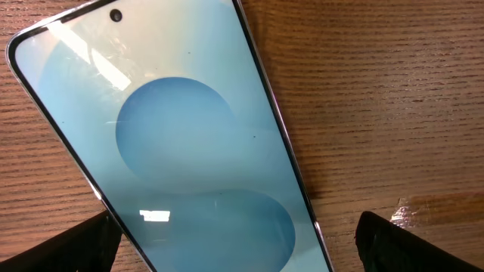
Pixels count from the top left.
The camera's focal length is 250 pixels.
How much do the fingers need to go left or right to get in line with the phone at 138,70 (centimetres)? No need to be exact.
left by 3 centimetres
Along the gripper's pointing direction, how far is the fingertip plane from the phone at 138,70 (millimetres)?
approximately 14 millimetres
